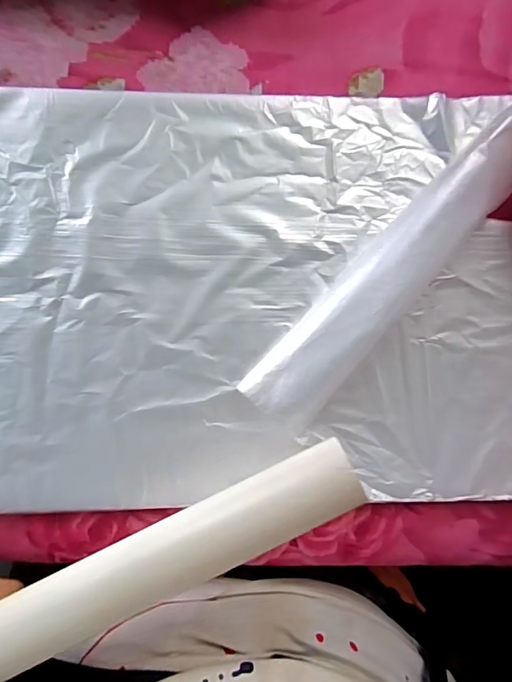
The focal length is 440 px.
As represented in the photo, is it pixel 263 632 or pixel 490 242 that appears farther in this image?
pixel 490 242

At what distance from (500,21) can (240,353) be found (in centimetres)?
35.7

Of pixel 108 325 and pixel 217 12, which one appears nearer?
pixel 108 325

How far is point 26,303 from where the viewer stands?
12.47 inches

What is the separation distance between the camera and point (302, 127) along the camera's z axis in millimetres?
341

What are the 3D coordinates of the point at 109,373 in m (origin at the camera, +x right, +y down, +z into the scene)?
(-0.104, 0.022, 0.314)

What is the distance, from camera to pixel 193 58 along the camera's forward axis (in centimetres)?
34.7

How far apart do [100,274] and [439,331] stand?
25.3 centimetres

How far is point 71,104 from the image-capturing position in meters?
0.329

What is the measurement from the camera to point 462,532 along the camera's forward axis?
321mm

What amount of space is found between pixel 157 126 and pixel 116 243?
0.313ft

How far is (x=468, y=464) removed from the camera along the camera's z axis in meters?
0.320

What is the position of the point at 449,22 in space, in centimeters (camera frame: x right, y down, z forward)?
(16.3, -26.8, 36.7)

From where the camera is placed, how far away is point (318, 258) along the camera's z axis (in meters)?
0.333

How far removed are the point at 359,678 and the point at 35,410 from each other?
27.9cm

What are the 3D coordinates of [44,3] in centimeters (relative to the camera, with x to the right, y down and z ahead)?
(-16.5, -26.5, 34.0)

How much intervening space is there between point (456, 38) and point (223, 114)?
21.0cm

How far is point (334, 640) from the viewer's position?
1.015 feet

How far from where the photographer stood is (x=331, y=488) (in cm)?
24.2

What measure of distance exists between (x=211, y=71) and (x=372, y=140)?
0.139 metres
